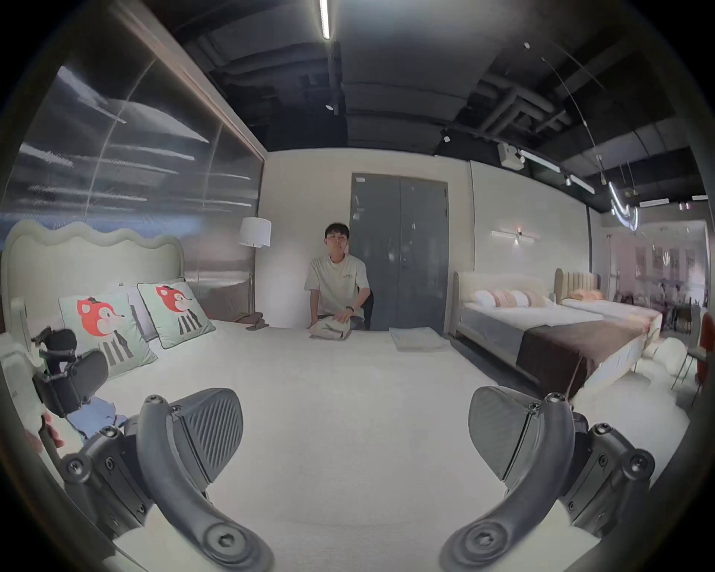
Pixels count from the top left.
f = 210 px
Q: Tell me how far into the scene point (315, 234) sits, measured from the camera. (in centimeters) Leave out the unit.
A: 279.0
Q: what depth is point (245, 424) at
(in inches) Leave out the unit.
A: 16.6
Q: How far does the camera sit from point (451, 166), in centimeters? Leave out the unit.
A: 275.2
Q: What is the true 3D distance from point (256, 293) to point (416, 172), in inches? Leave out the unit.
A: 114.5
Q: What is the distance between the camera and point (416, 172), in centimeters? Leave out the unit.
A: 275.7
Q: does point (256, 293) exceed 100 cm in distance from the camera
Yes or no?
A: Yes
